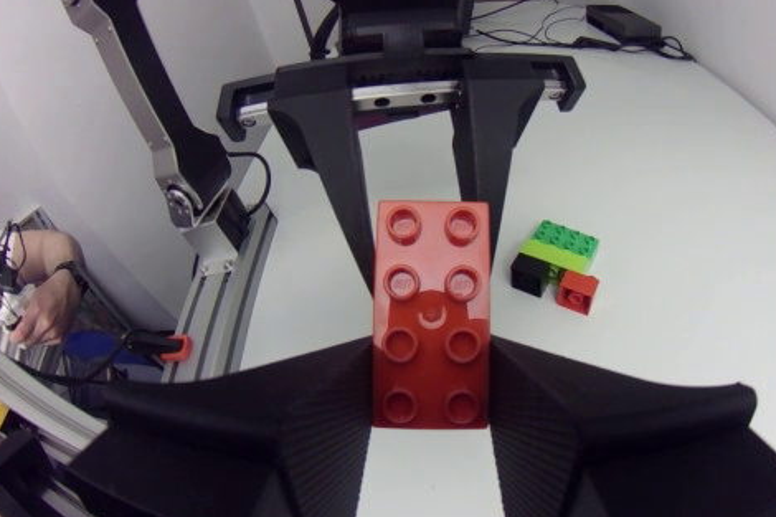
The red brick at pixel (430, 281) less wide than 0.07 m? Yes
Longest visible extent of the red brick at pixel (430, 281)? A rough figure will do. 0.06 m
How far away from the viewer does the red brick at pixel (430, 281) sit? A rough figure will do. 0.10 m
